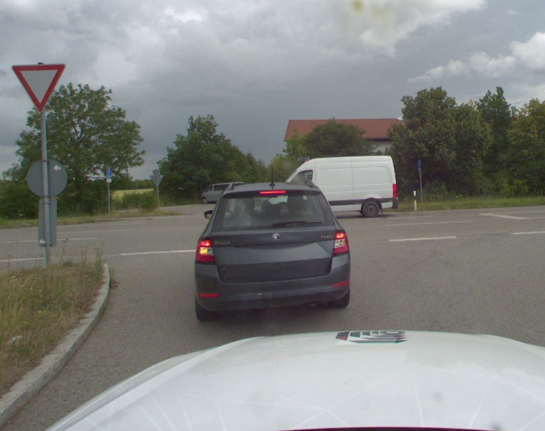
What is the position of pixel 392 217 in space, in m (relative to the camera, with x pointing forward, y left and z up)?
(16.62, -4.91, -0.12)

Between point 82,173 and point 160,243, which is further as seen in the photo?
point 82,173

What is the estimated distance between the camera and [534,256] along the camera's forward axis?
6.71 m

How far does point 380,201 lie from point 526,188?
1588 centimetres

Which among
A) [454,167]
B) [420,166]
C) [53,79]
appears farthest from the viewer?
[454,167]

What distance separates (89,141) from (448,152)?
23.3 m

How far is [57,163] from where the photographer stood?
28360 millimetres

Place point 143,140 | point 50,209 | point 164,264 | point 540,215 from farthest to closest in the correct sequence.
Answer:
point 143,140 > point 50,209 > point 540,215 > point 164,264

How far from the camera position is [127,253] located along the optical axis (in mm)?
10621

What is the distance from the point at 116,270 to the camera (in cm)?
821

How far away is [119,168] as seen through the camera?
30377 millimetres

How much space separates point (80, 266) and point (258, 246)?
4.64 meters

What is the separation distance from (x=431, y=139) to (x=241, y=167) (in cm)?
4625

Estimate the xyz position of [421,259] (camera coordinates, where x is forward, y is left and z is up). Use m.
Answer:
(7.30, -2.68, -0.79)

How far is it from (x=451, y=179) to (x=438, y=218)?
1647 cm

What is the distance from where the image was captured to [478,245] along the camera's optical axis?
26.7 feet

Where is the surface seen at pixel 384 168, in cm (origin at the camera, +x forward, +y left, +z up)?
(1742, -486, 196)

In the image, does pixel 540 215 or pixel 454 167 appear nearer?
pixel 540 215

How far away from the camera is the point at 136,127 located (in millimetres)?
32549

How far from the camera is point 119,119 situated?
31546mm

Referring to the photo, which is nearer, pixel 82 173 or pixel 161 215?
pixel 161 215

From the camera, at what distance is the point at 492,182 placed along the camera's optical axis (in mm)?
31221

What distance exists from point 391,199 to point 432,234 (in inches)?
296
